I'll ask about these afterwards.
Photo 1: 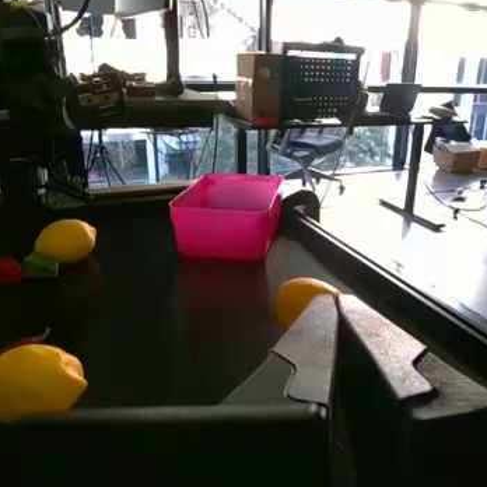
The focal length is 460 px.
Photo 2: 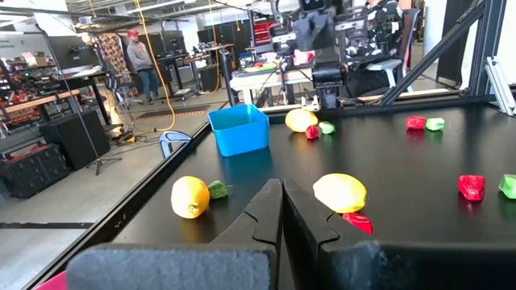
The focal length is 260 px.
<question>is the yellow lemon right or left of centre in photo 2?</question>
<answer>right</answer>
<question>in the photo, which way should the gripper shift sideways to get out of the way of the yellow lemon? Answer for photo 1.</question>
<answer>right</answer>
